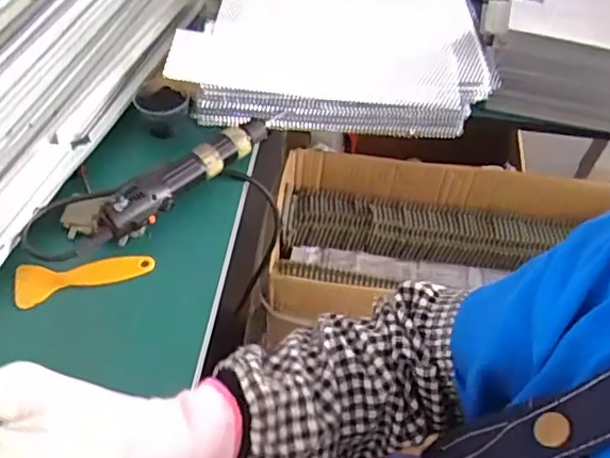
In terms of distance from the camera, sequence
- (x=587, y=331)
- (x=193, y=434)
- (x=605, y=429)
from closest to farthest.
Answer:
(x=605, y=429) < (x=587, y=331) < (x=193, y=434)

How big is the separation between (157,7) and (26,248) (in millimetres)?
362

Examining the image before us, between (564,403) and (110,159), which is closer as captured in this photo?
(564,403)

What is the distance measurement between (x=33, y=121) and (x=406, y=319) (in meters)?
0.47

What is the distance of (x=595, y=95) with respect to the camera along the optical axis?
691 mm

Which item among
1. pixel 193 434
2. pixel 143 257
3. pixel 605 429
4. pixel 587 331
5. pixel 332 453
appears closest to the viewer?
pixel 605 429

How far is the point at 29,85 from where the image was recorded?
0.66 metres

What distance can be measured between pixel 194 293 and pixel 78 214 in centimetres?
15.3

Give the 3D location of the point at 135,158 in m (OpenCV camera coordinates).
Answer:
(-0.204, -0.085, 0.713)

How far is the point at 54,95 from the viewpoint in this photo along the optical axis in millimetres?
675

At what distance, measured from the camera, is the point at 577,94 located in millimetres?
699

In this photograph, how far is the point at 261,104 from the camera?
706 mm

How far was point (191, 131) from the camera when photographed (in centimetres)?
71.7

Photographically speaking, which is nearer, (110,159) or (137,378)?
(137,378)

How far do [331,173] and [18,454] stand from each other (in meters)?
0.69

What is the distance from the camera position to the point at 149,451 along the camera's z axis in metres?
0.28

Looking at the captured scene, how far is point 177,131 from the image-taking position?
71.0 centimetres

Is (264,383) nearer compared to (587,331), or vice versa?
(587,331)

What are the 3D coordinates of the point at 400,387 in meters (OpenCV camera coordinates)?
(0.063, 0.104, 0.389)

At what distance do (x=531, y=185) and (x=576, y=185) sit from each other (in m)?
0.06

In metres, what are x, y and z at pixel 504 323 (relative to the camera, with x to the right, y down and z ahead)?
(0.113, 0.053, 0.335)

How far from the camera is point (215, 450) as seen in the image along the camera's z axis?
1.006ft
